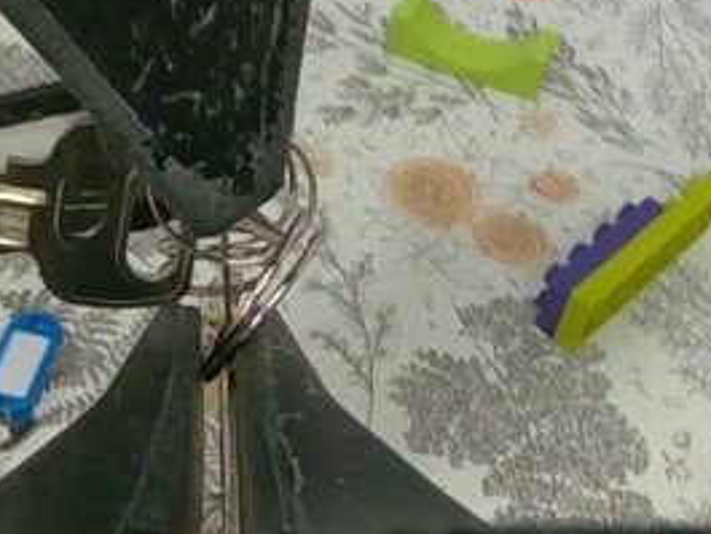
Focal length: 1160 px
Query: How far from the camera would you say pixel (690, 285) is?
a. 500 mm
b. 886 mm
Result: a
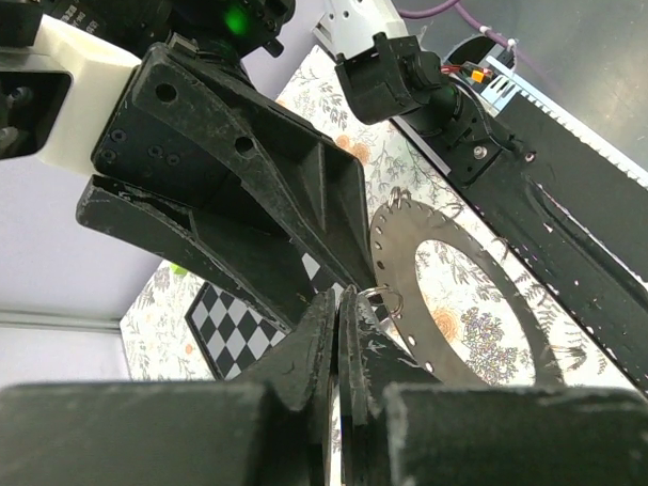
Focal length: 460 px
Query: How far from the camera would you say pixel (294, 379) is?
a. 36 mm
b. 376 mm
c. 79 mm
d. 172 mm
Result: c
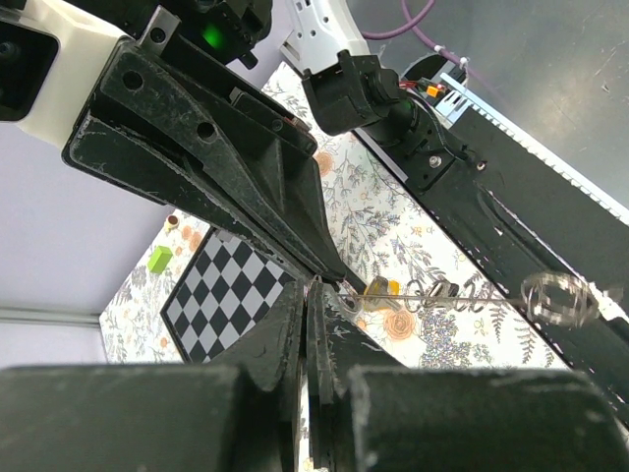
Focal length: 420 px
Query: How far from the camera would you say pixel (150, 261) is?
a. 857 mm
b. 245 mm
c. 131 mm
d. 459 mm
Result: a
